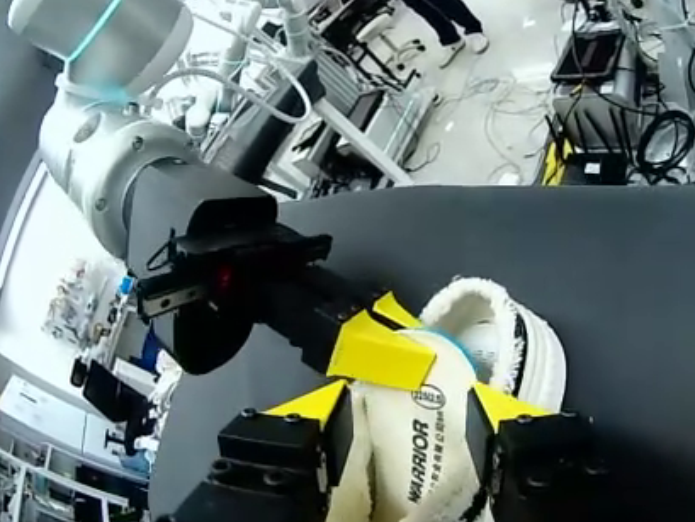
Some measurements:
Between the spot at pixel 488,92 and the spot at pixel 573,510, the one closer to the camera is the spot at pixel 573,510.
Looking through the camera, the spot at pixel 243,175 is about 4 ft away.
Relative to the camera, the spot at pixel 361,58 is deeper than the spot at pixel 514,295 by 6 ft.
